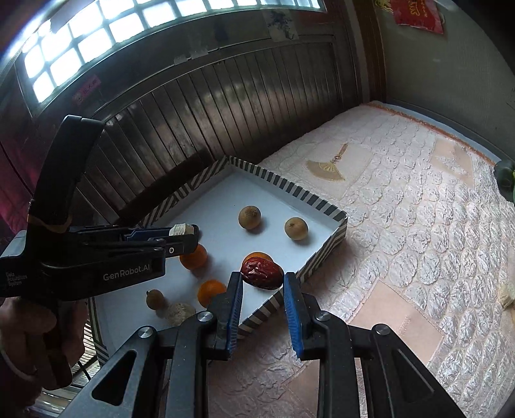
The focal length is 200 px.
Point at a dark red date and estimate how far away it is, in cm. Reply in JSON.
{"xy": [261, 273], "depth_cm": 12.0}
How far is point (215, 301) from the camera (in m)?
0.091
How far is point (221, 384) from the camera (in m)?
0.140
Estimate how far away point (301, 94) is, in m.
0.364
